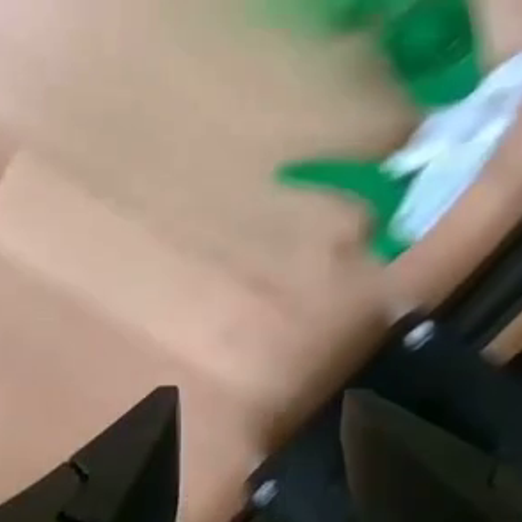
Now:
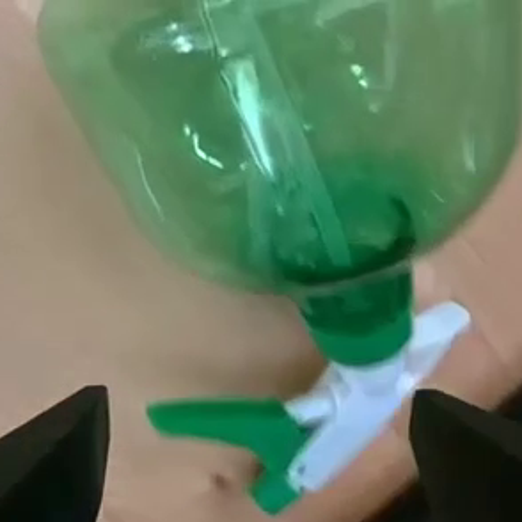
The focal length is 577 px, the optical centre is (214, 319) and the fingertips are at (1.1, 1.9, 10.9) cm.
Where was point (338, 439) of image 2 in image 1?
[435, 186]
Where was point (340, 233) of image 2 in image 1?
out of view
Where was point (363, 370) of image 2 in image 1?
[448, 111]
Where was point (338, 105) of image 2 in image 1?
out of view
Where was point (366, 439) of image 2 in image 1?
[460, 186]
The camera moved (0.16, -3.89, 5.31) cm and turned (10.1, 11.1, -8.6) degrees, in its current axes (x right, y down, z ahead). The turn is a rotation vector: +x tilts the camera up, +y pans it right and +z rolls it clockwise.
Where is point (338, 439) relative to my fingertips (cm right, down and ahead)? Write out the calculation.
Same point in image 1: (435, 186)
Lens distortion: small
Corrected for the turn = (435, 186) rotated by (-10.1, -11.1, 8.6) degrees = (320, 318)
Disparity in y = 318 - 439 = -121 px
Pixels from centre = 318 - 319 = -1 px
Depth = (focal length * move down - pixels from centre * move ahead) / disparity = (577 * (-3.89) - (-1) * 5.31) / (-121) = (-2244.53 - (-5.31)) / (-121) = -2239.22 / (-121) = 18.5 cm
Right of the camera = (x - centre x) * depth / focal length = (338 - 214) * 18.5 / 577 = 4.0 cm
Down from the camera = (y - centre y) * depth / focal length = (439 - 319) * 18.5 / 577 = 3.8 cm
From the fingertips = (right, down, depth) - fingertips = (4.0, 3.8, 18.5) - (1.1, 1.9, 10.9) = (2.9, 1.9, 7.6) cm
Would the fingertips close on that exact spot? no
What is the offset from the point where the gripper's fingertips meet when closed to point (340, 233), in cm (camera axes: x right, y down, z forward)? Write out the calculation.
Same point in image 1: out of view, so can't triangulate
Depth: about 14.8 cm
Right of the camera = (x - centre x) * depth / focal length = (340 - 214) * 14.8 / 577 = 3.2 cm
Down from the camera = (y - centre y) * depth / focal length = (233 - 319) * 14.8 / 577 = -2.2 cm
From the fingertips = (right, down, depth) - fingertips = (3.2, -2.2, 14.8) - (1.1, 1.9, 10.9) = (2.1, -4.1, 3.9) cm
Would the fingertips close on that exact spot? no
